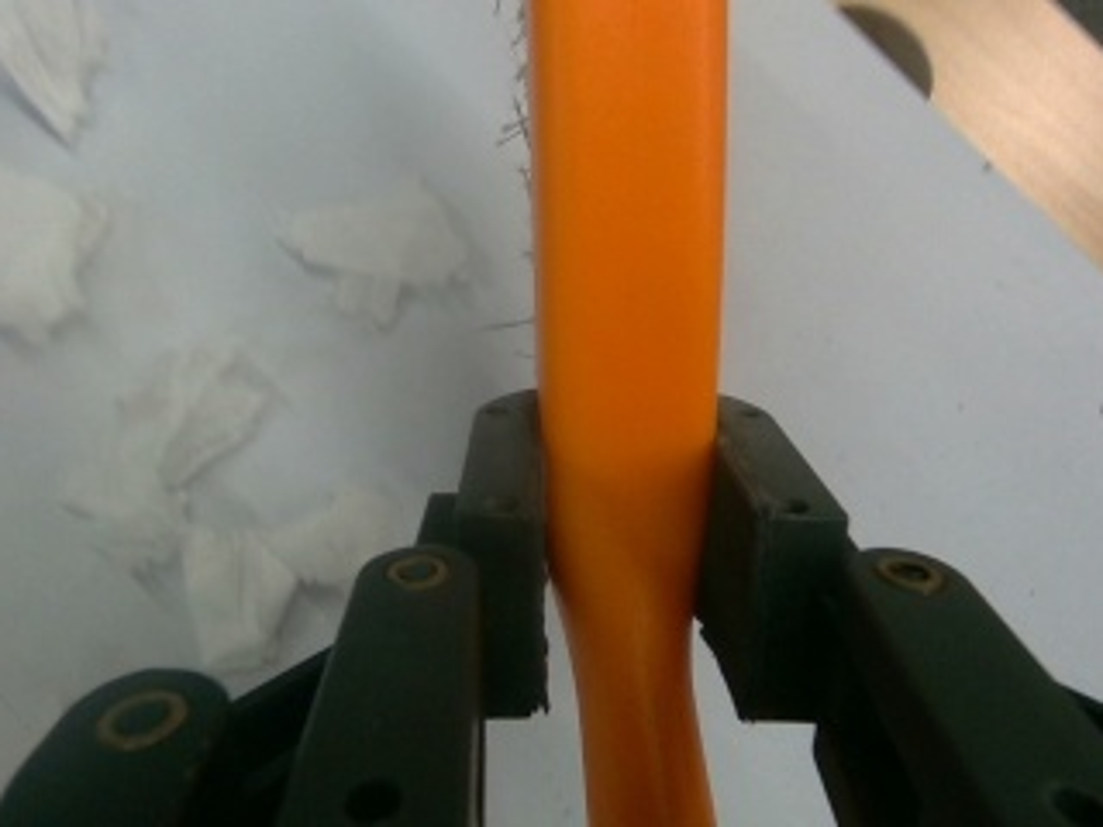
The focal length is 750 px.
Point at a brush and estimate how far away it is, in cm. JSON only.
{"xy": [625, 208], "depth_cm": 8.2}
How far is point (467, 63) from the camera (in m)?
0.212
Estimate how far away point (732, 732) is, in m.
0.188
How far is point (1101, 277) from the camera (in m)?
0.236
